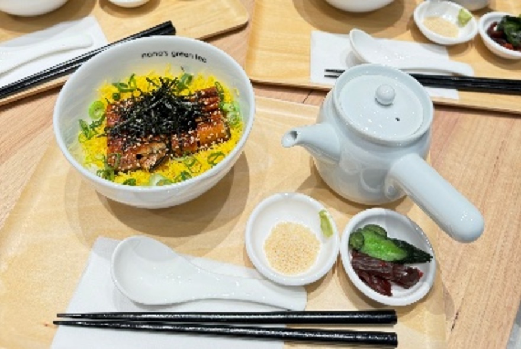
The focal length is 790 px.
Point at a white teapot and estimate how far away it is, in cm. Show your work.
Location: (383, 148)
Edges: (330, 93), (475, 238)
Size in pixels = sqrt((475 - 330)^2 + (238 - 93)^2) = 205 px
True size: about 14.6 cm
Distance = focal length * true size / size in pixels = 790 * 14.6 / 205 = 56.3 cm
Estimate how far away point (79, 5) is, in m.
0.749
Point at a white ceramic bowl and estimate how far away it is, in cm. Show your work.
Location: (143, 65)
Edges: (58, 141), (246, 76)
Size in pixels = sqrt((246 - 58)^2 + (141 - 76)^2) = 199 px
True size: about 15.2 cm
Distance = focal length * true size / size in pixels = 790 * 15.2 / 199 = 60.3 cm
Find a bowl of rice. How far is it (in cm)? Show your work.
Location: (156, 120)
Edges: (56, 139), (253, 99)
Size in pixels = sqrt((253 - 56)^2 + (139 - 99)^2) = 201 px
True size: about 15.3 cm
Distance = focal length * true size / size in pixels = 790 * 15.3 / 201 = 60.1 cm
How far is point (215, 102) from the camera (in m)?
0.614
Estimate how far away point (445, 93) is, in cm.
69.3
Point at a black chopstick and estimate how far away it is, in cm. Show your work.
Location: (255, 316)
Edges: (58, 316), (395, 319)
Size in pixels = sqrt((395 - 58)^2 + (319 - 316)^2) = 337 px
True size: about 22.9 cm
Distance = focal length * true size / size in pixels = 790 * 22.9 / 337 = 53.7 cm
